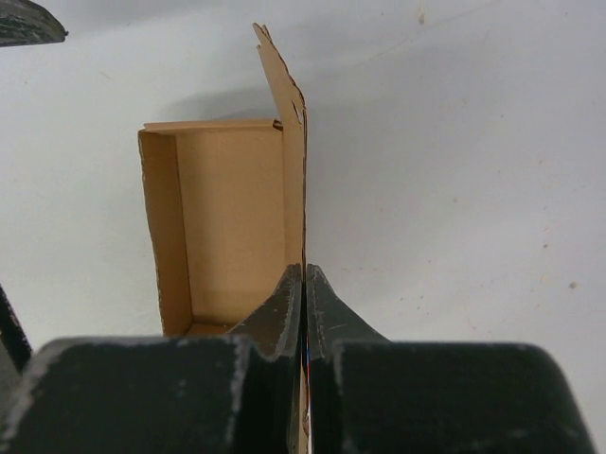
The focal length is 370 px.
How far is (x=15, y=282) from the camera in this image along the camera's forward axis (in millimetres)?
314

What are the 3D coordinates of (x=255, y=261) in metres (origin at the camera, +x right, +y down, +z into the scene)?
(-0.047, 0.029, 0.335)

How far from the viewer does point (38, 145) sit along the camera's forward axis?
305 millimetres

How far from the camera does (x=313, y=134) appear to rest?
340 millimetres

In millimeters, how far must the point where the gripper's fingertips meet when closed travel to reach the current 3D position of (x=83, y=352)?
118

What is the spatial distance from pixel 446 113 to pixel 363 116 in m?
0.085

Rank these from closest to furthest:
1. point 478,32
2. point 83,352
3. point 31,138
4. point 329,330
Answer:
point 83,352
point 329,330
point 31,138
point 478,32

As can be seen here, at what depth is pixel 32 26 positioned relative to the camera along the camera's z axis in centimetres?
13.8

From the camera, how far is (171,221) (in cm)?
30.5

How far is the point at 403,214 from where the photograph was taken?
14.27 inches

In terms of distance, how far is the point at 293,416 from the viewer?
0.065 metres

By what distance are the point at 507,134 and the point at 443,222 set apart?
0.111m

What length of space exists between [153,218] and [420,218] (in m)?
0.244

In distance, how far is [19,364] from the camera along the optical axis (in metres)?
0.320

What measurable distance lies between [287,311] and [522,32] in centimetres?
40.7

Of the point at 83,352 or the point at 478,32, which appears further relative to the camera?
the point at 478,32

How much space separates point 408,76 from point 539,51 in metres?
0.142

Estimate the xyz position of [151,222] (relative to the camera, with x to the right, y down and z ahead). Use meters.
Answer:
(-0.118, -0.005, 0.278)

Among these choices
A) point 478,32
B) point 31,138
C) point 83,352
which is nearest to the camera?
point 83,352

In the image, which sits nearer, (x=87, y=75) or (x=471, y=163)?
(x=87, y=75)

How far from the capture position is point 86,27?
301mm

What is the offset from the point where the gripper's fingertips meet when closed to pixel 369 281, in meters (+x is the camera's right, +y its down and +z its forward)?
(0.062, 0.034, 0.215)

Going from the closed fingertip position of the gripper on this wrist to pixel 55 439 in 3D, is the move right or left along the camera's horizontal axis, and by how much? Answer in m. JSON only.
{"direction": "left", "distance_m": 0.019}

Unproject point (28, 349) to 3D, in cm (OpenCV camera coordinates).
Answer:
(-24.5, 10.5, 32.2)

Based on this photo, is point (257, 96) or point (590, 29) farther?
point (590, 29)

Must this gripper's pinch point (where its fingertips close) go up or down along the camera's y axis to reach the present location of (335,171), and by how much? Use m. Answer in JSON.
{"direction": "up", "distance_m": 0.071}
